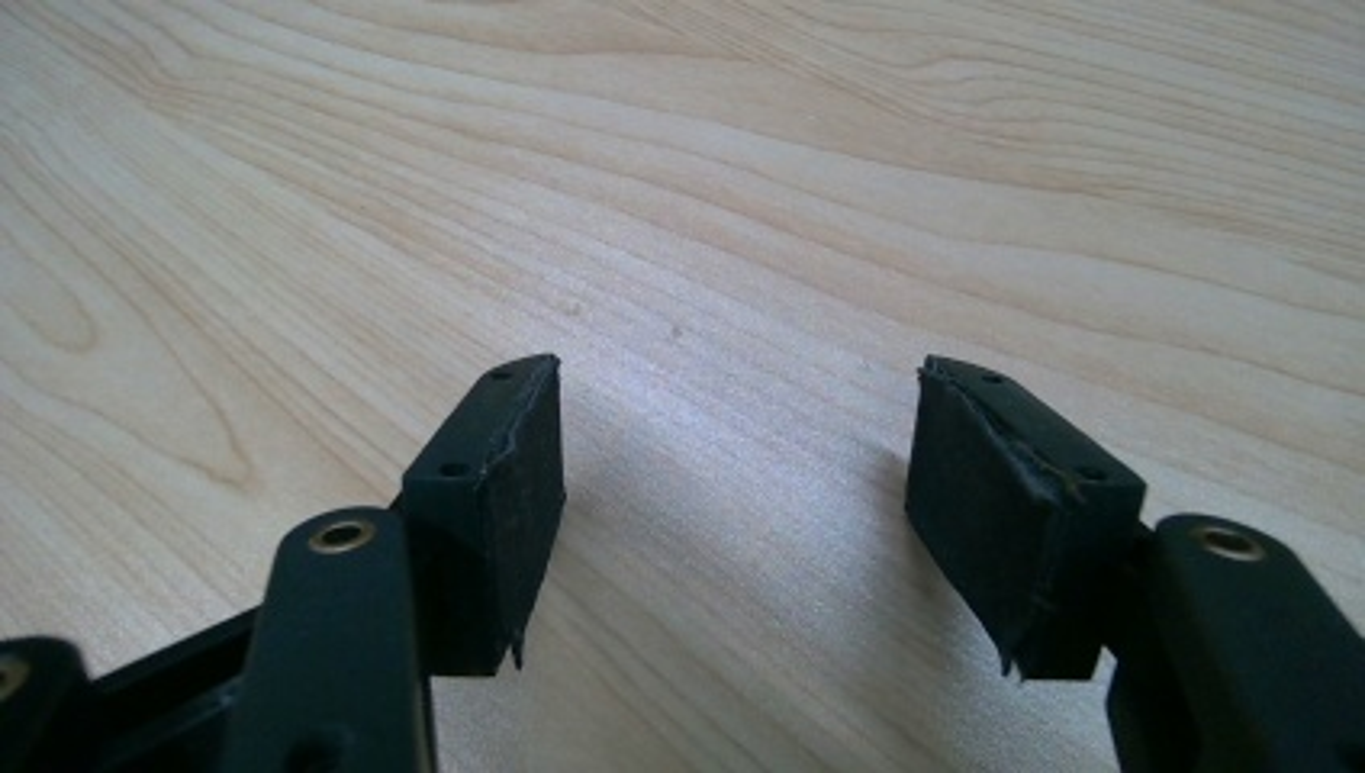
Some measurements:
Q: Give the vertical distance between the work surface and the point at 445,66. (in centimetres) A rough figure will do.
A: 0
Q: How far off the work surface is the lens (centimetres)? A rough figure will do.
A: 10
